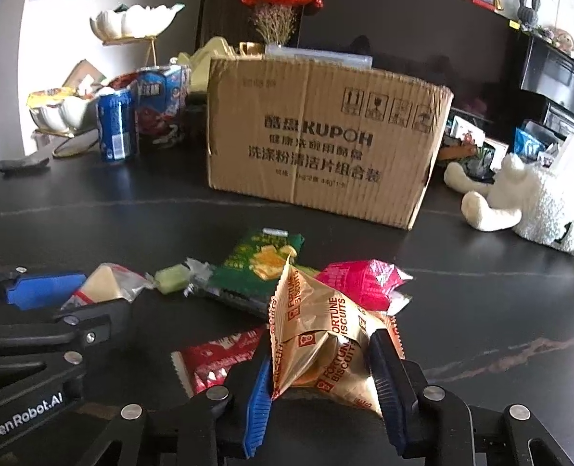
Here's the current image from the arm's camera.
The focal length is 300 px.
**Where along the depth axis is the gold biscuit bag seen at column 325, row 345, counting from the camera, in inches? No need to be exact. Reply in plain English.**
From the viewpoint of this photo, the gold biscuit bag seen at column 325, row 345 is 4 inches away.

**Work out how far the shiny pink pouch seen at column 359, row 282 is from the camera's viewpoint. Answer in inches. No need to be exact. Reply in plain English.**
The shiny pink pouch seen at column 359, row 282 lies at roughly 6 inches from the camera.

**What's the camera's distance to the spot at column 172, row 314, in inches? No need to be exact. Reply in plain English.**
The spot at column 172, row 314 appears at a camera distance of 7 inches.

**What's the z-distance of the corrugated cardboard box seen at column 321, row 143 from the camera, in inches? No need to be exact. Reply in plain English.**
In camera coordinates, the corrugated cardboard box seen at column 321, row 143 has a depth of 10 inches.

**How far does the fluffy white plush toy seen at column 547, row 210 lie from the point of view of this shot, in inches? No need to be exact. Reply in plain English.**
The fluffy white plush toy seen at column 547, row 210 is at a depth of 11 inches.

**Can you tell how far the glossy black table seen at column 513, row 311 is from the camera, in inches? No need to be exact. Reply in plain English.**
The distance from the camera to the glossy black table seen at column 513, row 311 comes out to 8 inches.

